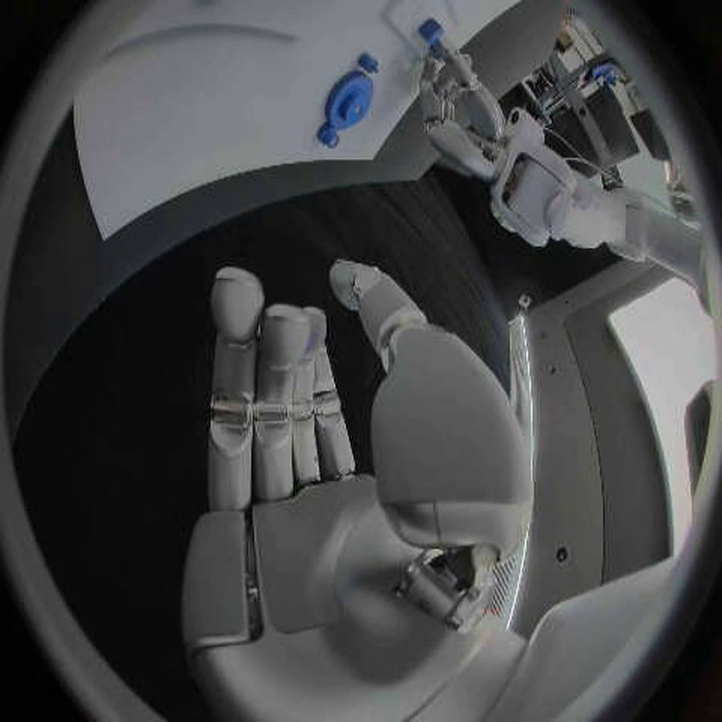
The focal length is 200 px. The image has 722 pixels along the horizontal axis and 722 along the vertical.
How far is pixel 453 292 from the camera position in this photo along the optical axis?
154.5cm

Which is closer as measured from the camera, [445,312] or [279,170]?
[279,170]

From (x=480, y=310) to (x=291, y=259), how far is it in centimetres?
196.3

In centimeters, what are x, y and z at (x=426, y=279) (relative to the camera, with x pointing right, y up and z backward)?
(49.6, 45.2, -131.5)

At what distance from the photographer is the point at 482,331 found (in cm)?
179.3

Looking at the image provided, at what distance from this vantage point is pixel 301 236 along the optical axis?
0.806 m

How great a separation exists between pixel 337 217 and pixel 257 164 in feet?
2.960

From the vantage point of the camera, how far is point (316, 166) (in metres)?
0.240

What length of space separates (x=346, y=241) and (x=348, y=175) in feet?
2.179

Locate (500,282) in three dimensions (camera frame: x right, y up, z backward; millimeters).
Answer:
(2314, 999, -2656)

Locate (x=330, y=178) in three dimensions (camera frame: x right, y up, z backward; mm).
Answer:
(-42, 247, -290)

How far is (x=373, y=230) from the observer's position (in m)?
1.099

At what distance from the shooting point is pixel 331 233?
90.7 centimetres

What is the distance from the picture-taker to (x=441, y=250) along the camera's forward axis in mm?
1616

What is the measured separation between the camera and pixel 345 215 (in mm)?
993

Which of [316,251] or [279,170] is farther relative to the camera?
[316,251]

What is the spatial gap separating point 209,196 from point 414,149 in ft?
1.552

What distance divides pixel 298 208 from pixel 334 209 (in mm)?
214

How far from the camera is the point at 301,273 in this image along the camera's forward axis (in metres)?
0.769

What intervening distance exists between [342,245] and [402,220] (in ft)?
2.239

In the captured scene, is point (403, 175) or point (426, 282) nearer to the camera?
point (403, 175)

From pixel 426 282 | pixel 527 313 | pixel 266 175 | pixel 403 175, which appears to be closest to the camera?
pixel 266 175

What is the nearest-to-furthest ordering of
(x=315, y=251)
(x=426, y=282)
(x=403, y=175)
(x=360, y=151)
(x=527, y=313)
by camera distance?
1. (x=360, y=151)
2. (x=403, y=175)
3. (x=315, y=251)
4. (x=426, y=282)
5. (x=527, y=313)
